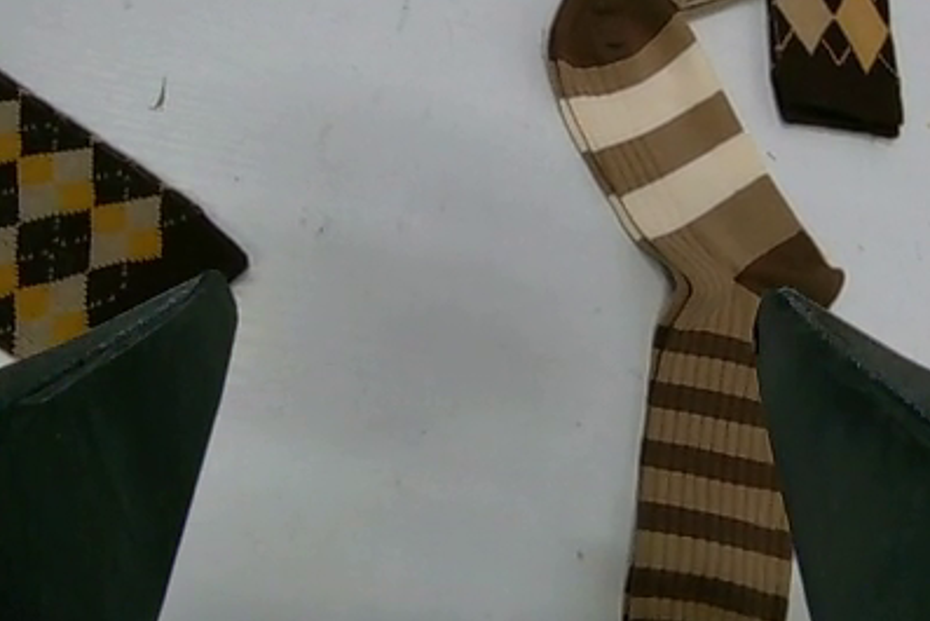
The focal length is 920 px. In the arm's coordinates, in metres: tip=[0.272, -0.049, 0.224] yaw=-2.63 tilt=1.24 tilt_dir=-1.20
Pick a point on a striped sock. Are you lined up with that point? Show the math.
Striped sock: at (668, 153)
Going straight down, the gripper lands at: (298, 416)
Error right in the image ≈ 0.154 m
Error up in the image ≈ 0.123 m
Image right, in the arm's axes = (cos(yaw), sin(yaw)) = (cos(-2.63), sin(-2.63)) = (-0.872, -0.490)
Image up, in the arm's axes = (-sin(yaw), cos(yaw)) = (0.490, -0.872)
Move = error right · image right + error up · image up = 0.154 · (-0.872, -0.490) + 0.123 · (0.490, -0.872) = (-0.074, -0.183) m
New position = tip + move = (0.272, -0.049) + (-0.074, -0.183) = (0.198, -0.232) m
Length of the move = √((-0.074)² + (-0.183)²) = 0.197 m
Lined up (within 0.02 m)? 0.197 ≥ 0.02, so no
